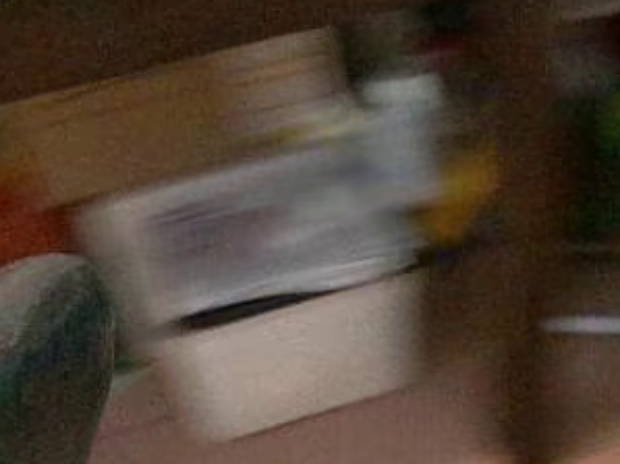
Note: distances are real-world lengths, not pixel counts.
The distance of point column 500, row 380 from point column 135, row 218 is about 52.6 cm.
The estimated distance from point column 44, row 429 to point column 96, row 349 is 1.7 cm.
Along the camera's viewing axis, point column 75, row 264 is 9.4 cm out.
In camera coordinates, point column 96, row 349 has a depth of 9.6 cm.
